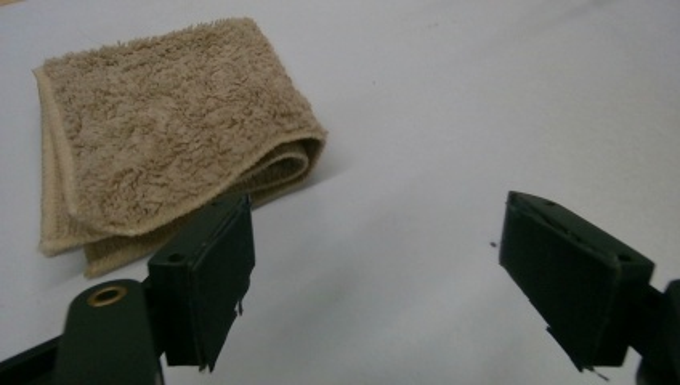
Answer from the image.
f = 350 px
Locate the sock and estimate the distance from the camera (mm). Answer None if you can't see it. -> None
Can you see the towel? -> Yes
checking depth order, the point at (281,344) or the point at (534,137) nearer the camera? Reply in plain English. -> Checking the point at (281,344) against the point at (534,137), the one with less depth is the point at (281,344).
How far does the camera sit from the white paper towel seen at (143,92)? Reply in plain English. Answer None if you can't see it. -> None
